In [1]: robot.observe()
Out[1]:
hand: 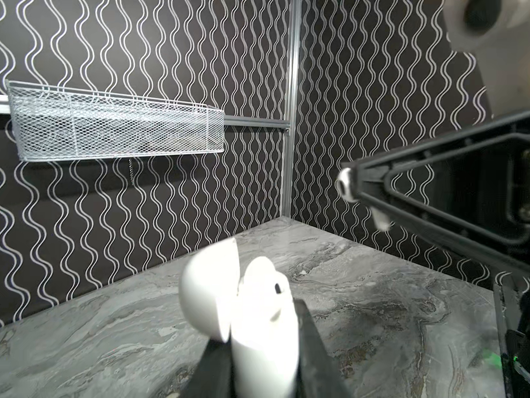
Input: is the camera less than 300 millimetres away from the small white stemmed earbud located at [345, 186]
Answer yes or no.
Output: yes
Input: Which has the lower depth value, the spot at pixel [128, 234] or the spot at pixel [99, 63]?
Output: the spot at pixel [99, 63]
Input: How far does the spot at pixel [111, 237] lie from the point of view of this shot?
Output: 588 millimetres
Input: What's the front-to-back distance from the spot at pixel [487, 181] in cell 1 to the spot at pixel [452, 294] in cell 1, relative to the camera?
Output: 476 millimetres
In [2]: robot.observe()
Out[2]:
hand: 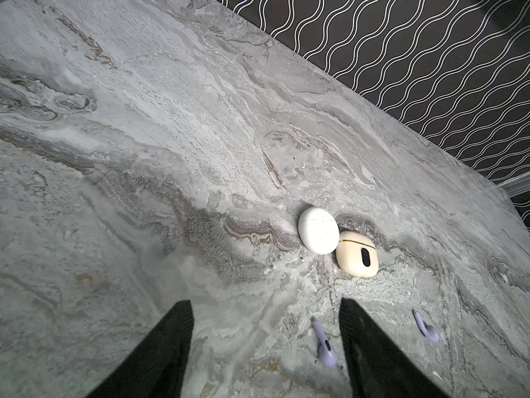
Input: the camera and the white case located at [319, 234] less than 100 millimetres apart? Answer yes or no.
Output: no
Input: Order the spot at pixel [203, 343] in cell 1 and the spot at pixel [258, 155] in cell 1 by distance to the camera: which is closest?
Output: the spot at pixel [203, 343] in cell 1
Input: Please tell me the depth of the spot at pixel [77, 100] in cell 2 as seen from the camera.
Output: 196 millimetres
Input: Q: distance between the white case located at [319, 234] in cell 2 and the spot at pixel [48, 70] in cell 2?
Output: 291 millimetres
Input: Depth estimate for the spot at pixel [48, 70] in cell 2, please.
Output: 195 millimetres
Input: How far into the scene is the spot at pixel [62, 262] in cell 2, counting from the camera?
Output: 150 millimetres
